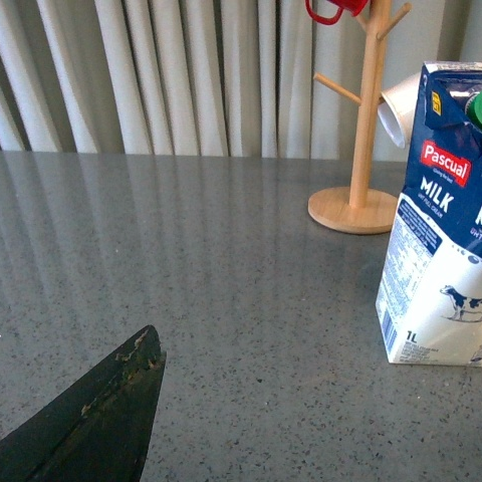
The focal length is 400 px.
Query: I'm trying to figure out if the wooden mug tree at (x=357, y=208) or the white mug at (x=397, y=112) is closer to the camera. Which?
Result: the white mug
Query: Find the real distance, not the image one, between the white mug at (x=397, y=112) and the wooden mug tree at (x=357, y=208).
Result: 128 mm
